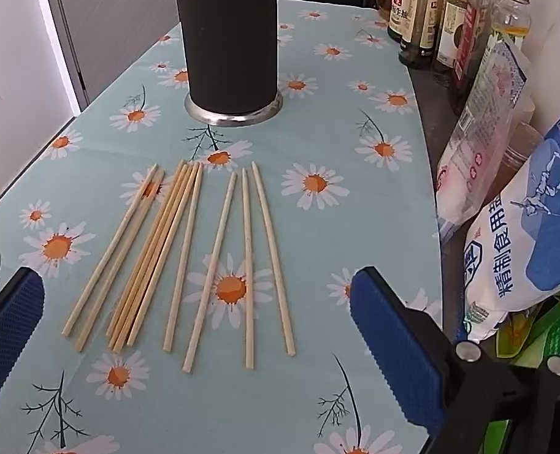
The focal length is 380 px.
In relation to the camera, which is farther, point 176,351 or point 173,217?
point 173,217

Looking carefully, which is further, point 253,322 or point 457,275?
point 457,275

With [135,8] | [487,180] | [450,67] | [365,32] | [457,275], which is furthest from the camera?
[135,8]

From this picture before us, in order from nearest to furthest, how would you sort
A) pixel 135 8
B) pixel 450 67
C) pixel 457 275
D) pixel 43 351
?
pixel 43 351 < pixel 457 275 < pixel 450 67 < pixel 135 8

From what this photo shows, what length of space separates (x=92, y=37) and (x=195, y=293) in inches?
64.04

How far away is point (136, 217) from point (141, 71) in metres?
0.289

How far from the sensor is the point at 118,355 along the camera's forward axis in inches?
9.20

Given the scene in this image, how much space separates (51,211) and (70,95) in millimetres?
1743

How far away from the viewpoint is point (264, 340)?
25.3 centimetres

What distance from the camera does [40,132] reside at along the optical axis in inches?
60.70

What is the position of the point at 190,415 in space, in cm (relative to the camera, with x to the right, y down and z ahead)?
(-4.9, 12.1, 21.4)

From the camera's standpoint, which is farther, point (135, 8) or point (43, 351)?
point (135, 8)

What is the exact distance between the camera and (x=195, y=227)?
0.313m

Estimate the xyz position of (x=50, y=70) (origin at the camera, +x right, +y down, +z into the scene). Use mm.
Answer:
(-1100, -753, 1470)

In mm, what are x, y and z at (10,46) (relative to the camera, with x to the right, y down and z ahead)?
(-1137, -761, 1177)

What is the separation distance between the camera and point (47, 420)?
0.192 metres

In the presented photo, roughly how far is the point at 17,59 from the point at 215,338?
168.5cm

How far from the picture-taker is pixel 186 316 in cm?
25.9

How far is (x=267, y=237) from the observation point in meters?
0.310

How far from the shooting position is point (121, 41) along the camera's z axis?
1395 millimetres

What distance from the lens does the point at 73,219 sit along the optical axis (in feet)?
1.005

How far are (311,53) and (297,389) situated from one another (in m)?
0.484

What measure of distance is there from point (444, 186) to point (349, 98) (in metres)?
0.194
